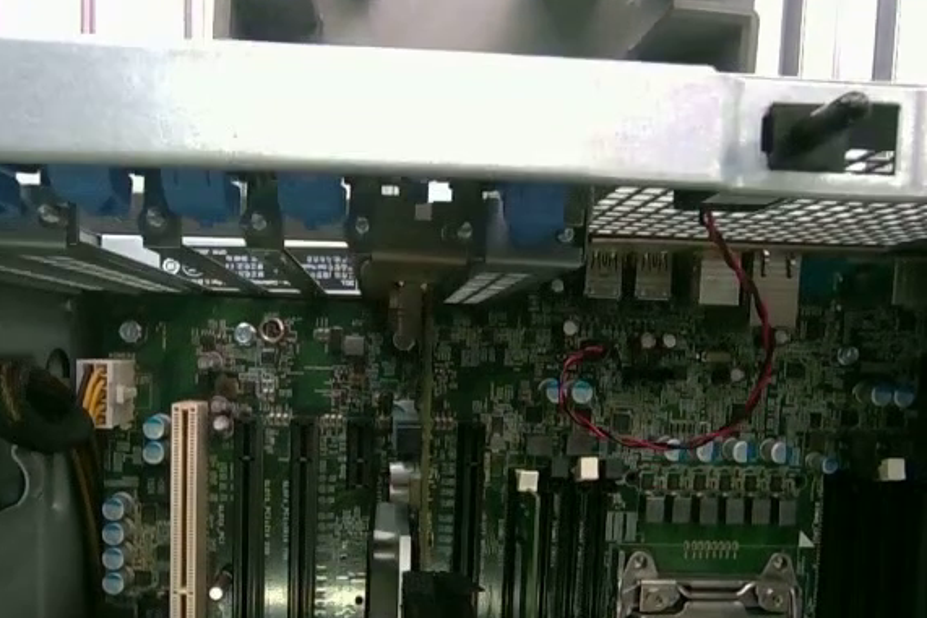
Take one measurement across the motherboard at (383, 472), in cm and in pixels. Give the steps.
Physical size ≈ 27.4 cm
Opposite edges: (107, 466), (827, 484)
Apparent size = √((827 − 107)² + (484 − 466)²) = 720 px
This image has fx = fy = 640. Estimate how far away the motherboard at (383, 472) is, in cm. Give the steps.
Distance from the camera = focal length × physical size / apparent size = 640 × 27.4 / 720 = 24.4 cm
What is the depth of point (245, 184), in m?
0.122
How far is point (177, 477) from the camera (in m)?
0.226
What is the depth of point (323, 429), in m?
0.238
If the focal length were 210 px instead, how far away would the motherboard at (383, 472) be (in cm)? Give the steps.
Distance from the camera = focal length × physical size / apparent size = 210 × 27.4 / 720 = 8.0 cm
